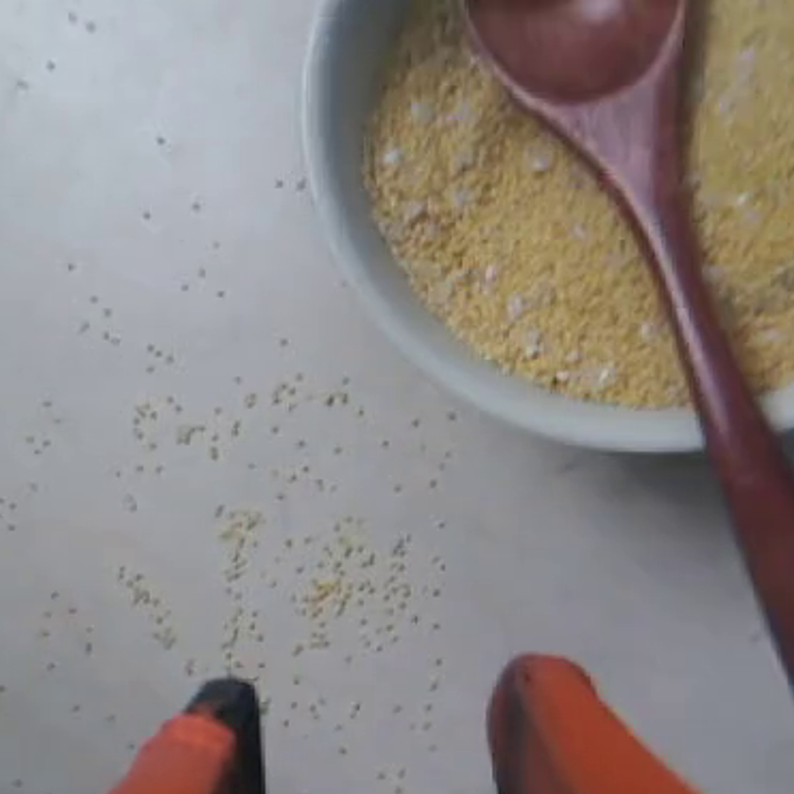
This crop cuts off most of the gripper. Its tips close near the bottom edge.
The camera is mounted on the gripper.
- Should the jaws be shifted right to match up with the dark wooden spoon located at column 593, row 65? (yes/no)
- Yes.
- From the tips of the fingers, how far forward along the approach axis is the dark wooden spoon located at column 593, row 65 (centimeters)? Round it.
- 10 centimeters.
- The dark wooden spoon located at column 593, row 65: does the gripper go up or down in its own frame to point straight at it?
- Up.
